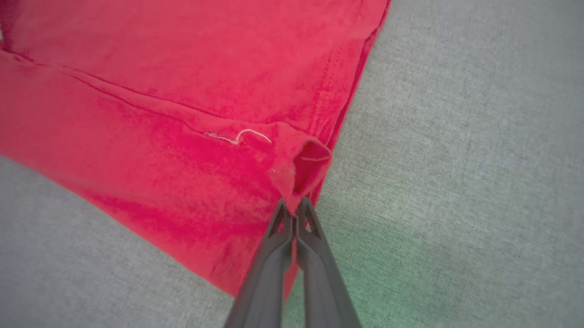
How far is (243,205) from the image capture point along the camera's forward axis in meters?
0.12

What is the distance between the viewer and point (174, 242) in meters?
0.12

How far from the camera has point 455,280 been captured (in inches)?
4.51

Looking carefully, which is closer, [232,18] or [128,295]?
[128,295]

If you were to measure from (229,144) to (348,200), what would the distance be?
2.94 inches

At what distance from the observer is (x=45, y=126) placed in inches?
5.48

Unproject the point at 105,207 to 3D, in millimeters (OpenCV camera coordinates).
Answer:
(-110, 16, 130)

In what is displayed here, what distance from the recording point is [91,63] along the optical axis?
14.8cm

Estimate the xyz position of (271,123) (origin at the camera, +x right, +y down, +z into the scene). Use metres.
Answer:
(-0.011, -0.032, 0.126)

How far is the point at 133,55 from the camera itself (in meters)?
0.15

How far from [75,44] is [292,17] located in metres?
0.16

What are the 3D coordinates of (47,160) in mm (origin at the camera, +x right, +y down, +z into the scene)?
(-154, -13, 135)

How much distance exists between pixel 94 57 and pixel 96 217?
0.364 feet

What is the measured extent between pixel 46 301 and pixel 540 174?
12.12 inches

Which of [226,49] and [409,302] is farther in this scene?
[226,49]

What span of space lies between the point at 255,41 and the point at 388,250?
0.501 ft

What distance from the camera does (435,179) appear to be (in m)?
0.12

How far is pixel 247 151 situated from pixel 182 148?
41 millimetres

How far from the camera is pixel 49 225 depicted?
0.13 m

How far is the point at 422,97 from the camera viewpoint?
0.14 m
